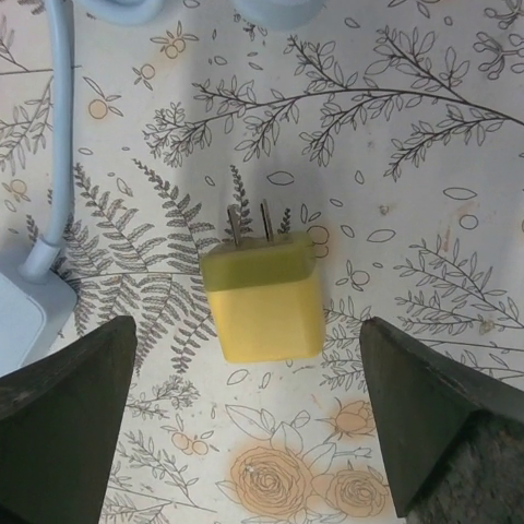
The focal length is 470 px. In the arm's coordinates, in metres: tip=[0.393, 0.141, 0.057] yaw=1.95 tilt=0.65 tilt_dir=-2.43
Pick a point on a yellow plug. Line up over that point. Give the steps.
Yellow plug: at (260, 272)
Where the gripper would land: (265, 299)
Offset right in the image: about -0.002 m
Offset up in the image: about 0.011 m
Image right, in the arm's axes = (cos(yaw), sin(yaw)) = (cos(1.95), sin(1.95)) = (-0.370, 0.929)
Image up, in the arm's axes = (-sin(yaw), cos(yaw)) = (-0.929, -0.370)
Move = offset right * image right + offset up * image up = -0.002 * (-0.370, 0.929) + 0.011 * (-0.929, -0.370) = (-0.009, -0.006) m
New position = tip + move = (0.393, 0.141) + (-0.009, -0.006) = (0.384, 0.135) m
Length of the move = sqrt((-0.009)^2 + (-0.006)^2) = 0.011 m
Already lined up (within 0.02 m)? 0.011 < 0.02, so yes
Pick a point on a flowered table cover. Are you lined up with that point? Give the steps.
Flowered table cover: at (465, 135)
Where the gripper would land: (265, 299)
Offset right in the image: about 0.067 m
Offset up in the image: about 0.057 m
Image right, in the arm's axes = (cos(yaw), sin(yaw)) = (cos(1.95), sin(1.95)) = (-0.370, 0.929)
Image up, in the arm's axes = (-sin(yaw), cos(yaw)) = (-0.929, -0.370)
Move = offset right * image right + offset up * image up = 0.067 * (-0.370, 0.929) + 0.057 * (-0.929, -0.370) = (-0.078, 0.041) m
New position = tip + move = (0.393, 0.141) + (-0.078, 0.041) = (0.315, 0.182) m
Length of the move = sqrt((-0.078)^2 + 0.041^2) = 0.088 m
Lined up (within 0.02 m)? 0.088 >= 0.02, so no
